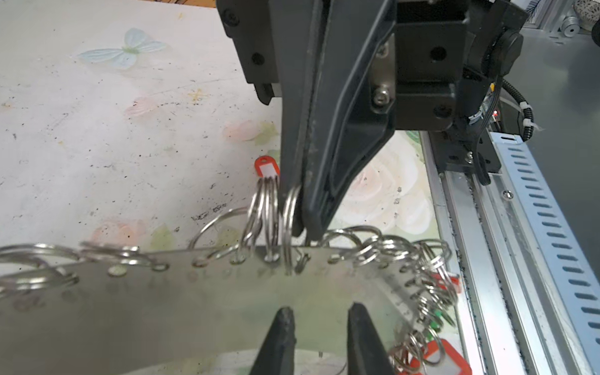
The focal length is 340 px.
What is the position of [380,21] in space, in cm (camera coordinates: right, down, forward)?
(2.6, -5.0, 10.2)

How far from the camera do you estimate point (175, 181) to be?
0.347 m

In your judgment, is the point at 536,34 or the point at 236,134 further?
the point at 536,34

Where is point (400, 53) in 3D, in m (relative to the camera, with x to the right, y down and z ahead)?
(0.043, -0.053, 0.135)

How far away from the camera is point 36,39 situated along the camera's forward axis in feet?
1.657

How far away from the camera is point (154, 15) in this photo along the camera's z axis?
56.8cm

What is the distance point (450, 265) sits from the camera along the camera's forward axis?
0.982ft

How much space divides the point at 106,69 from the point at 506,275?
52.4 centimetres

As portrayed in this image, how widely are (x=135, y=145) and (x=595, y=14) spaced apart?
793mm

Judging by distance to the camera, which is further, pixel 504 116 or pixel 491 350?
pixel 504 116

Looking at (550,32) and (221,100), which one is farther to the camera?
(550,32)

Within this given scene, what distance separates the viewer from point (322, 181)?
3.64 inches

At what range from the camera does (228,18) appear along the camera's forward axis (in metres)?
0.136

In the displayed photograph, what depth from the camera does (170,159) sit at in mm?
365

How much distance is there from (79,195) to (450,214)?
356 millimetres

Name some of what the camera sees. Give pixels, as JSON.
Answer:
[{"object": "single wire ring", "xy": [289, 220]}]

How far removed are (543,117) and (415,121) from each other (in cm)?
39.6

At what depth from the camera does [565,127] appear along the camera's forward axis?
16.27 inches
